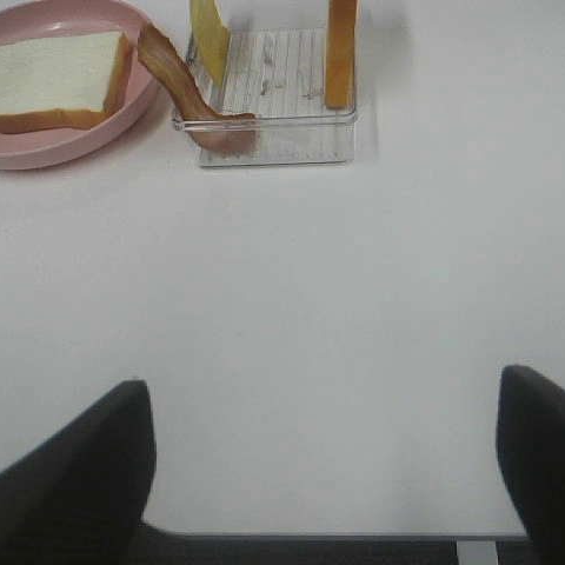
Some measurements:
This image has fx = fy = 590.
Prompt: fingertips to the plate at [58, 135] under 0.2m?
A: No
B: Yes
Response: A

